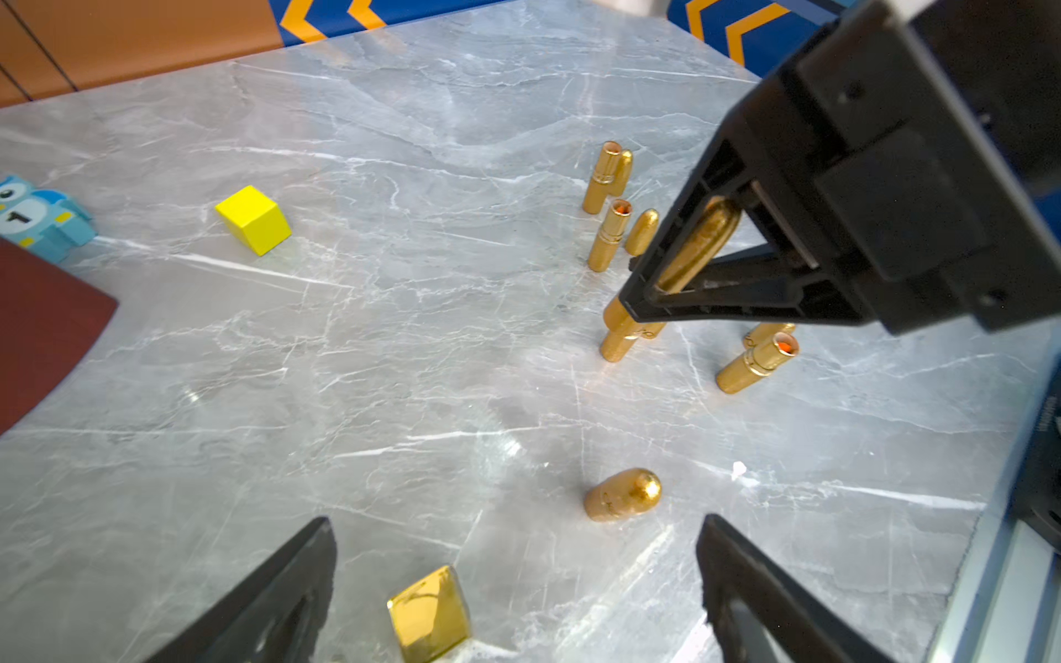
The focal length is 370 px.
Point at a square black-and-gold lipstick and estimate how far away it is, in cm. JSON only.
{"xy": [430, 612], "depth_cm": 13.0}
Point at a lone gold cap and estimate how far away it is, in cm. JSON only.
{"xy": [623, 495], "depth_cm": 17.3}
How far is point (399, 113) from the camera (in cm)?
38.6
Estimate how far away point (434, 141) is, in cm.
36.9
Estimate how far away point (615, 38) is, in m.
0.53
